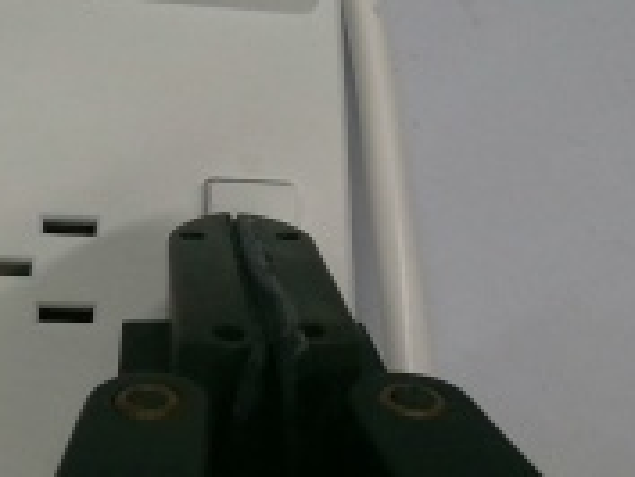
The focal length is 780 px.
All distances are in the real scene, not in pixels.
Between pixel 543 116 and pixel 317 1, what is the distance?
59mm

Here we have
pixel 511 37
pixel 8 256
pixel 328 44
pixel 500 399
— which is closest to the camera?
pixel 8 256

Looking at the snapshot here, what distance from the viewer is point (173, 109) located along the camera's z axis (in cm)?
11.5

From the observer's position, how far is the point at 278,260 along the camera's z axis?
9.2 cm

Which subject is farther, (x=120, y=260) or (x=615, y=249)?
(x=615, y=249)

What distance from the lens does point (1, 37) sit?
110mm

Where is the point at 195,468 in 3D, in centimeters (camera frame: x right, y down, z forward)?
(-1.0, 1.9, 6.3)

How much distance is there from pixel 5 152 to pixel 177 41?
0.102ft

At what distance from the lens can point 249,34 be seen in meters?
0.121

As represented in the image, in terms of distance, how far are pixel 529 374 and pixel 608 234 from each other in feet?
0.109

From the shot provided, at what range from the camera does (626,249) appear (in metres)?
0.162

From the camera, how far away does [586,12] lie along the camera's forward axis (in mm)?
173

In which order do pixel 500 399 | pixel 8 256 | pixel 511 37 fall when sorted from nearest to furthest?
1. pixel 8 256
2. pixel 500 399
3. pixel 511 37

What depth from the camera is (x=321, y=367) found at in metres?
0.079

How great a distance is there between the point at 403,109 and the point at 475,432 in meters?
0.090

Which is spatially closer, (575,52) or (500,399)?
(500,399)

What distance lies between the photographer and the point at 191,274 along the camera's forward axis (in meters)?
0.087

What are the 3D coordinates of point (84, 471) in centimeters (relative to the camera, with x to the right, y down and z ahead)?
(-1.9, 1.9, 6.1)

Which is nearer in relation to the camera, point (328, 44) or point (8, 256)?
point (8, 256)

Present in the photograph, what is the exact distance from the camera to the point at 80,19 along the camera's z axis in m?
0.114

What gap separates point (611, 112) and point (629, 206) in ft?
0.064

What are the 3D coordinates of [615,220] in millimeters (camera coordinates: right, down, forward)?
(56, -3, 163)
